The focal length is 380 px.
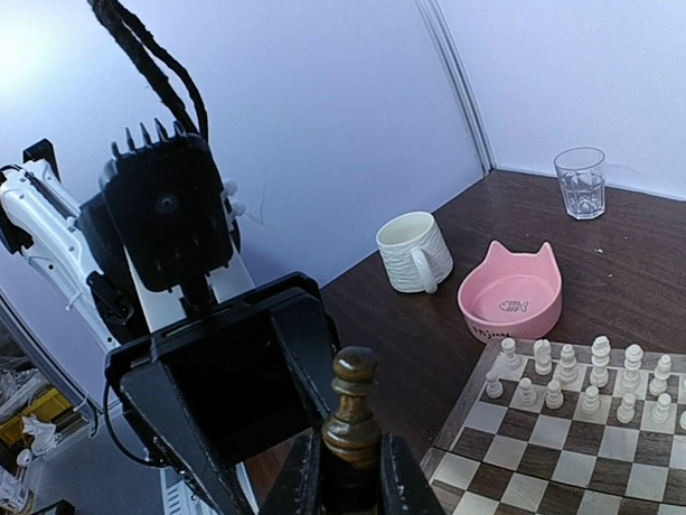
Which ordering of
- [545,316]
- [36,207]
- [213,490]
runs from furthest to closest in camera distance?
[545,316] > [36,207] > [213,490]

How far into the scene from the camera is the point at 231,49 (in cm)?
56.1

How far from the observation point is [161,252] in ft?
0.37

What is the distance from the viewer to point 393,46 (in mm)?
685

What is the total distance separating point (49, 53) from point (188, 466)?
659mm

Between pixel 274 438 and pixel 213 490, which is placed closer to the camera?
pixel 213 490

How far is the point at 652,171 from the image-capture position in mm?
467

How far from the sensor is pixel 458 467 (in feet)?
0.91

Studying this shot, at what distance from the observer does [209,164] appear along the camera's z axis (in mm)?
107

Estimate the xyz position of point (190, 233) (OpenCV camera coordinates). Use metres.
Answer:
(-0.049, -0.008, 0.115)

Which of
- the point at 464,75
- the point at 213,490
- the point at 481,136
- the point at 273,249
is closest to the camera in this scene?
the point at 213,490

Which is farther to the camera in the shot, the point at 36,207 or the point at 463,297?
the point at 463,297

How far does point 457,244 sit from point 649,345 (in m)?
0.36

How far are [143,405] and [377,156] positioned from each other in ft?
2.25

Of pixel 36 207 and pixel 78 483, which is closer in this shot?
pixel 36 207

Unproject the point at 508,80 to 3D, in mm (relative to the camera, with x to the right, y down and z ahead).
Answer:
(328, -350, 647)

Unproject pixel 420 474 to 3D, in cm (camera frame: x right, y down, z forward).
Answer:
(1.7, 4.7, 7.2)

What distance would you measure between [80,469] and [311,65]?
2.738ft

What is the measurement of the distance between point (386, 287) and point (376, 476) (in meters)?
0.53

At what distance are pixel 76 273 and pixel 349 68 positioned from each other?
597mm

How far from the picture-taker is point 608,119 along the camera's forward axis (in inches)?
19.66

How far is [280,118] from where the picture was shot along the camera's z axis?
2.071ft

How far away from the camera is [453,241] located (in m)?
0.62
